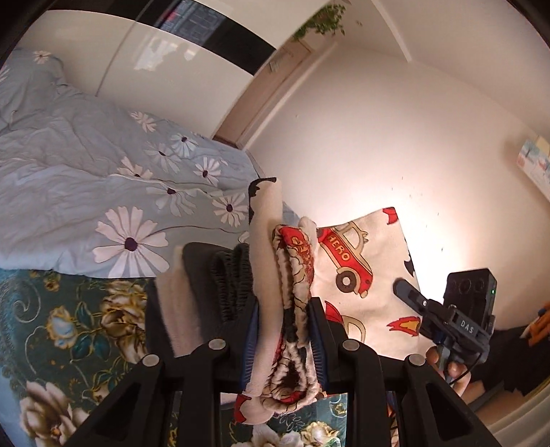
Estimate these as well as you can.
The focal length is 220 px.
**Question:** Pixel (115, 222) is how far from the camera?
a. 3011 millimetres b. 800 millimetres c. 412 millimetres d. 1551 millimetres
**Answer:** c.

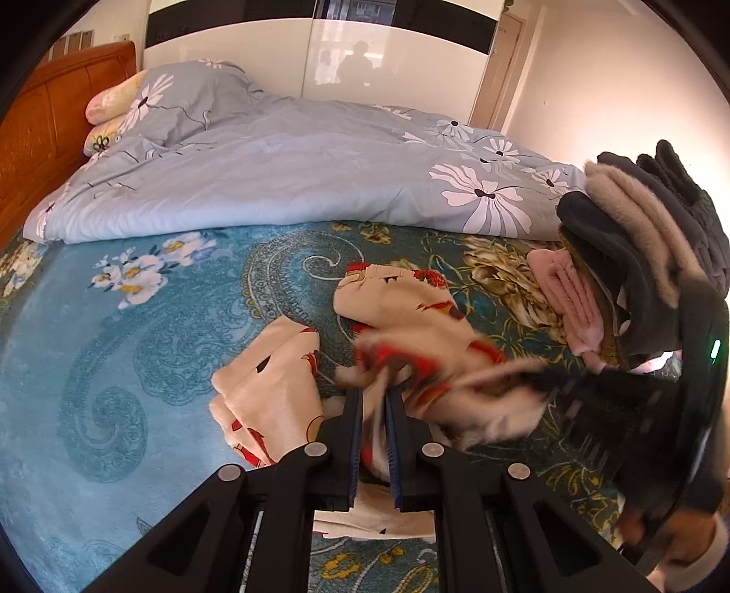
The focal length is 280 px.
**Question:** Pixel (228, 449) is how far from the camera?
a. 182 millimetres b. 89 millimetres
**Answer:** a.

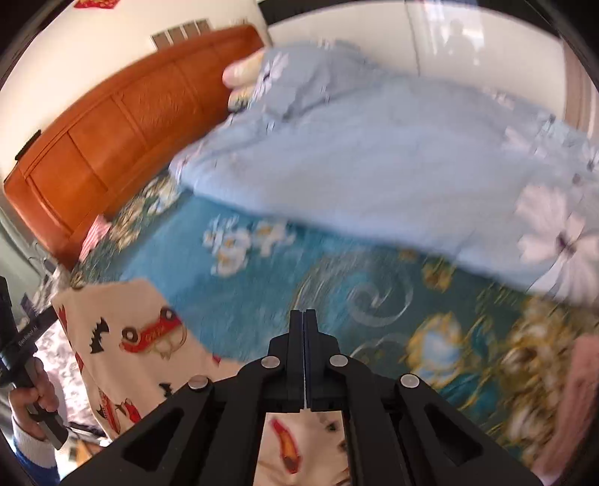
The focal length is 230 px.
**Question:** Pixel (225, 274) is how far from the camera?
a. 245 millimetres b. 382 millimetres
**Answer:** b.

